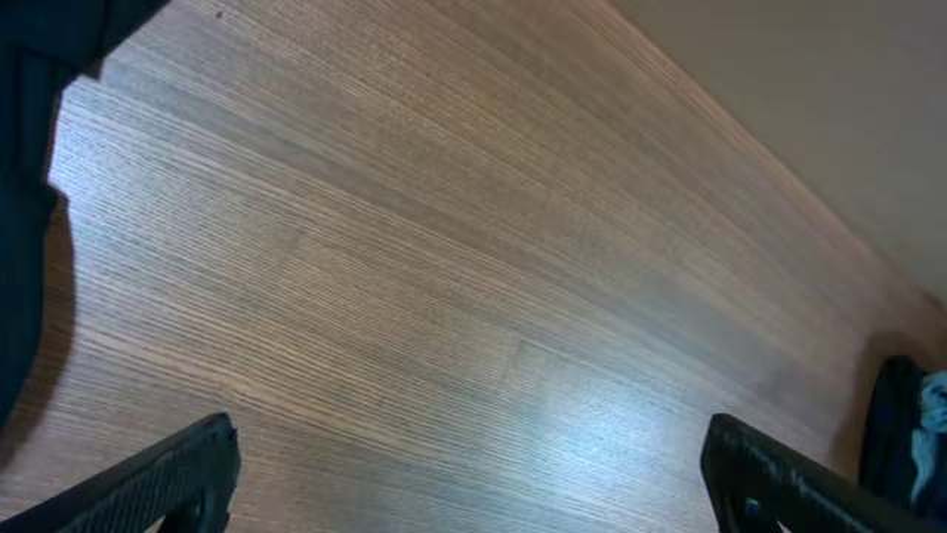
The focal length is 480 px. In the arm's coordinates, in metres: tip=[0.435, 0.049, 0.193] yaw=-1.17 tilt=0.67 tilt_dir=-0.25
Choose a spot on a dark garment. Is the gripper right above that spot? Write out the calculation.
Dark garment: pixel (61, 34)
Going straight down, the gripper lands at: (318, 343)
Offset right in the image ≈ -0.124 m
Offset up in the image ≈ 0.148 m
Image right, in the arm's axes = (cos(yaw), sin(yaw)) = (cos(-1.17), sin(-1.17)) = (0.390, -0.921)
Image up, in the arm's axes = (-sin(yaw), cos(yaw)) = (0.921, 0.390)
Move = offset right * image right + offset up * image up = -0.124 * (0.390, -0.921) + 0.148 * (0.921, 0.390) = (0.088, 0.172) m
Target = tip + move = (0.435, 0.049) + (0.088, 0.172) = (0.523, 0.221) m
Distance to move = sqrt(0.088^2 + 0.172^2) = 0.193 m
Lined up (within 0.02 m)? 0.193 >= 0.02, so no
